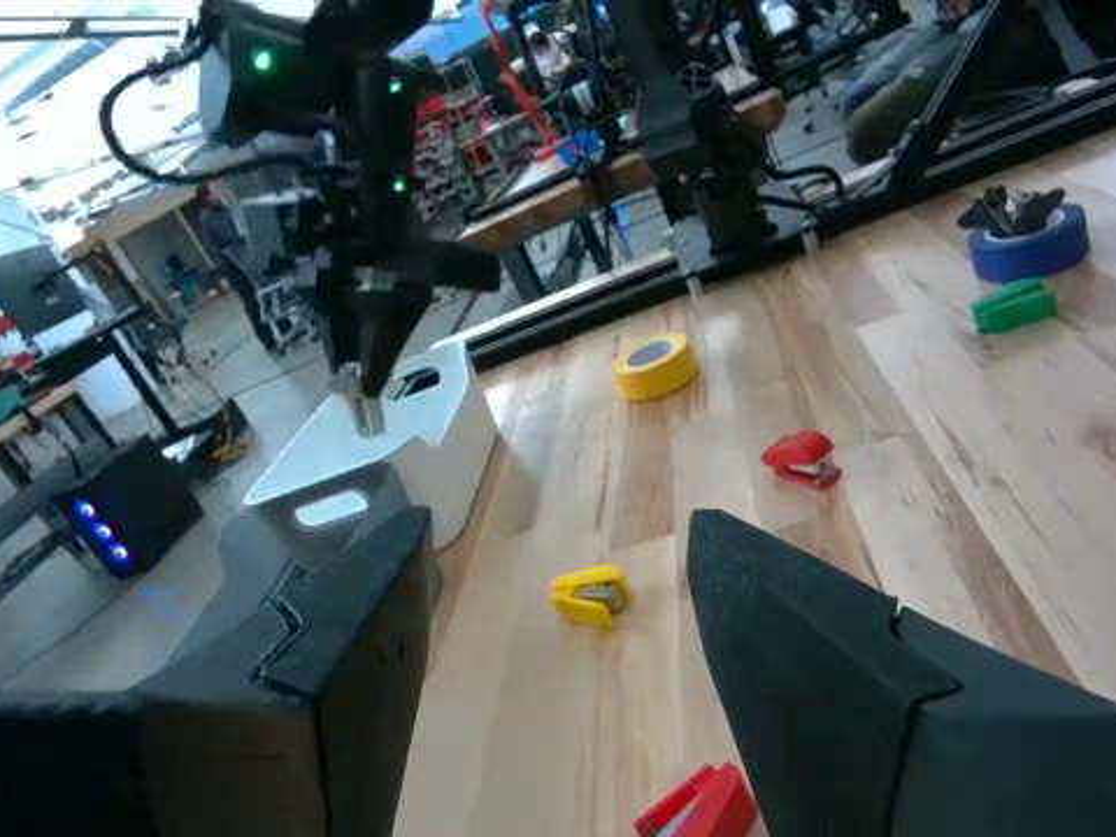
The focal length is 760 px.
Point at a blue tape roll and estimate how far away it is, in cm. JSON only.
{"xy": [1028, 256], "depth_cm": 46.6}
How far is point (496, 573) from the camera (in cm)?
46.3
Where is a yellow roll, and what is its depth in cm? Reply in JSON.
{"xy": [652, 368], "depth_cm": 56.2}
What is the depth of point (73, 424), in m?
3.65
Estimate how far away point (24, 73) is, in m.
4.33
